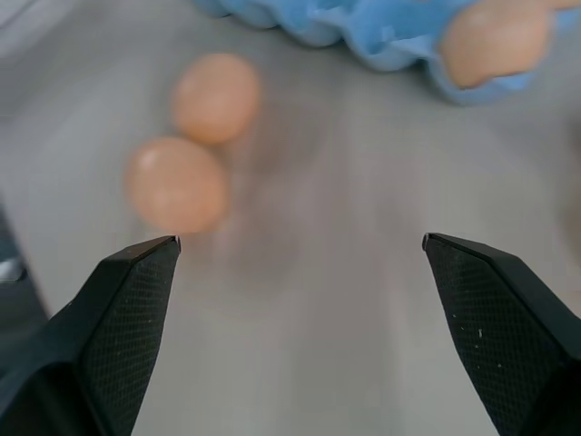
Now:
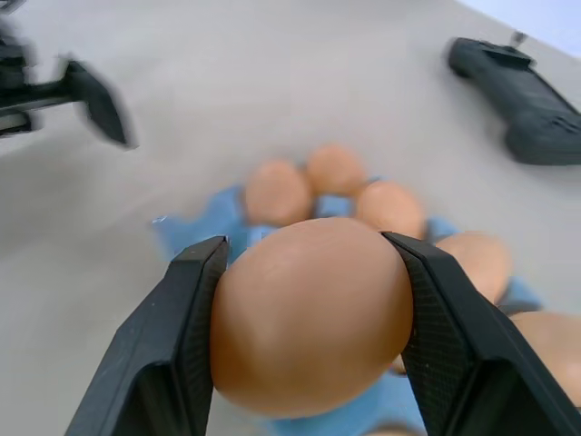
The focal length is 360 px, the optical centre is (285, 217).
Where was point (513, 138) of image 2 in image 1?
out of view
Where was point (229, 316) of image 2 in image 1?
moved
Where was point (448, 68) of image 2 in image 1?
out of view
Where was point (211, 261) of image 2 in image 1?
on the gripper
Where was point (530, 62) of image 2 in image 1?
out of view
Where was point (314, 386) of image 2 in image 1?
moved
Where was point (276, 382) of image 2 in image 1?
moved
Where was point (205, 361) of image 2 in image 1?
on the gripper
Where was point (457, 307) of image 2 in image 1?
on the gripper
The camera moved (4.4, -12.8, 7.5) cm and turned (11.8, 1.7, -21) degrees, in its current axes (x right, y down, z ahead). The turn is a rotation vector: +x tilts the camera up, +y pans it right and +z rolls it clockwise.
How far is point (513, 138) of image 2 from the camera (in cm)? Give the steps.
Match in image 1: out of view, so can't triangulate
Estimated depth ≈ 33.8 cm
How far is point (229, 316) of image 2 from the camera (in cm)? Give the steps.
Match in image 1: it moved, so can't triangulate
Estimated depth ≈ 7.3 cm
